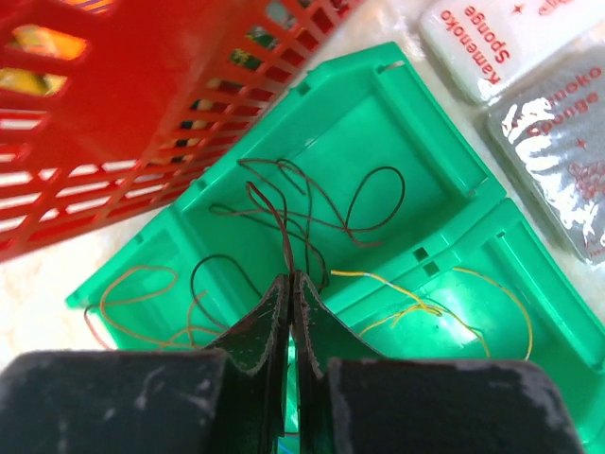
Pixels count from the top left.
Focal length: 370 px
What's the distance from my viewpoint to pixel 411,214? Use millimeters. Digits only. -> 271
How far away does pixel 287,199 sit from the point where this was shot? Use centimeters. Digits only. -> 30.3
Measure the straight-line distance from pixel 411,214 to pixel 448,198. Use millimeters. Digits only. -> 28
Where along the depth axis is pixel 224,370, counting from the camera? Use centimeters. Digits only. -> 3.3
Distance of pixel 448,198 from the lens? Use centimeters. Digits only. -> 25.7
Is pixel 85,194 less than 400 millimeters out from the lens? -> Yes.
